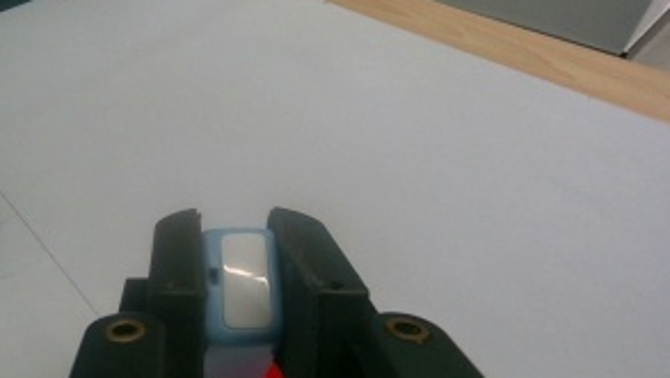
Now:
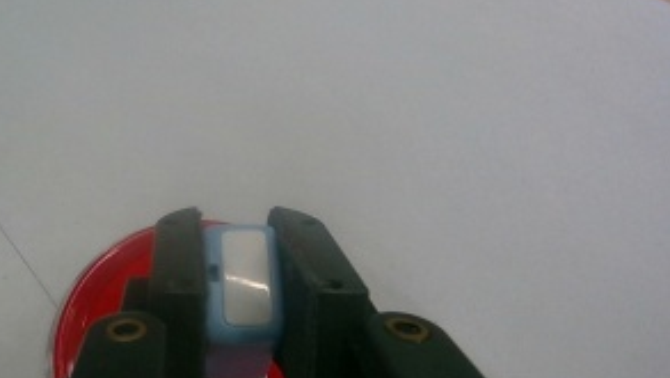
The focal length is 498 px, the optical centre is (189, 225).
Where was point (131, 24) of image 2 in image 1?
[179, 146]
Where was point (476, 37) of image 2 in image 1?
[458, 142]
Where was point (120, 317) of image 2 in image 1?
on the gripper
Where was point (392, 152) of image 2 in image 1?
[393, 237]
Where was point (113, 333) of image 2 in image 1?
on the gripper
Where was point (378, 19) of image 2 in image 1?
[376, 132]
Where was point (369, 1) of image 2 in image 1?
[368, 118]
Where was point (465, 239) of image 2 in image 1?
[458, 304]
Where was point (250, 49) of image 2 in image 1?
[274, 161]
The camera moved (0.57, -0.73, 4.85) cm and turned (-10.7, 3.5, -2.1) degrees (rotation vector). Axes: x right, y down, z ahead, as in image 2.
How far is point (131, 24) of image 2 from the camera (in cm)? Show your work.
Match in image 1: (179, 146)
Lens distortion: small
Without the rotation = (179, 146) rotated by (10.7, -3.5, 2.1) degrees = (152, 45)
Shift in x = 152 - 131 = 21 px
Pixels from centre = 152 - 189 = -37 px
Depth = (focal length * move right - pixels from centre * move ahead) / shift = (498 * 0.57 - (-37) * 4.85) / 21 = (283.86 - (-179.45)) / 21 = 463.31 / 21 = 22.1 cm
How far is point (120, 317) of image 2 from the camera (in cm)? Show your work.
Match in image 1: it moves with the camera, so can't triangulate
Depth ≈ 7.5 cm
